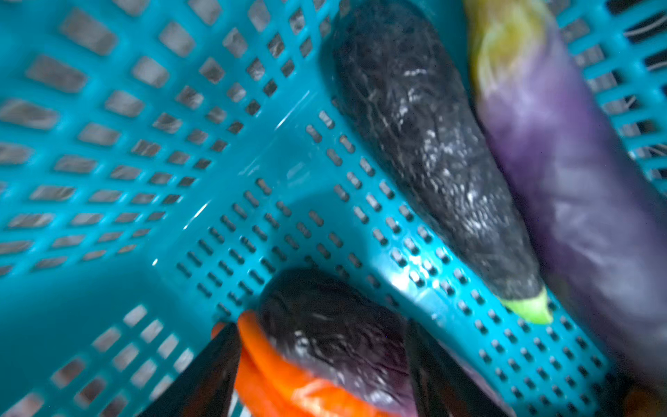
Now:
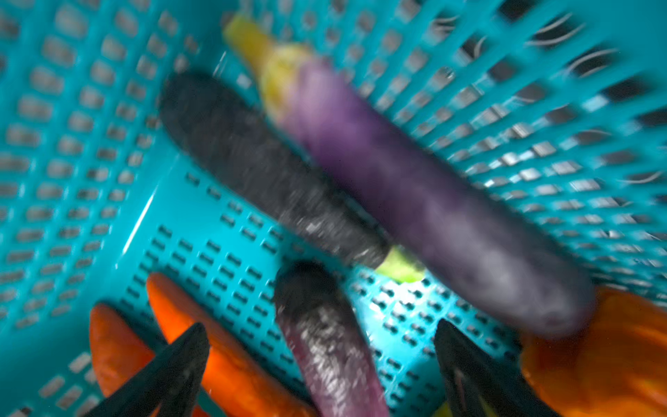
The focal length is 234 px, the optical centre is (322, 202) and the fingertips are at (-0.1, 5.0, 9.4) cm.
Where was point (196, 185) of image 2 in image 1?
[316, 142]
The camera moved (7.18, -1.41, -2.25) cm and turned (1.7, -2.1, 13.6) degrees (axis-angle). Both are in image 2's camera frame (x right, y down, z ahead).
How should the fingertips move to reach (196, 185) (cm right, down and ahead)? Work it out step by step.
Match in image 1: (316, 142)
Lens distortion: small
With the camera's turn undone = (316, 142) rotated by (-1.7, 2.1, -13.6) degrees = (312, 151)
Parallax in x = 312 − 196 = 116 px
Pixels from centre = 312 − 322 = -10 px
Depth = (focal length × move right − pixels from centre × move ahead) ÷ parallax = (234 × 7.18 − (-10) × (-2.25)) ÷ 116 = (1680.12 − 22.5) ÷ 116 = 1657.62 ÷ 116 = 14.3 cm
Right of the camera = (x − centre x) × depth ÷ focal length = (196 − 322) × 14.3 ÷ 234 = -7.7 cm
Down from the camera = (y − centre y) × depth ÷ focal length = (185 − 202) × 14.3 ÷ 234 = -1.0 cm
Offset = (right, down, depth) − fingertips = (-7.7, -1.0, 14.3) − (-0.1, 5.0, 9.4) = (-7.6, -6.0, 4.9) cm
Is that point where the fingertips would close? no
